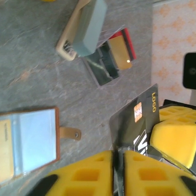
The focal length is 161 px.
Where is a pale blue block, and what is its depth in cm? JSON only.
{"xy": [89, 22], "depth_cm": 28.0}
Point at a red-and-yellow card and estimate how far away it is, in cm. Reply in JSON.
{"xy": [122, 48], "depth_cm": 37.8}
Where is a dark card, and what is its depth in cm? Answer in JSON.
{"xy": [136, 118], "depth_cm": 9.7}
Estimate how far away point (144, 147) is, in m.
0.113
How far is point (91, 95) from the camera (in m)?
0.388
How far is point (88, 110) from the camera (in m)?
0.382
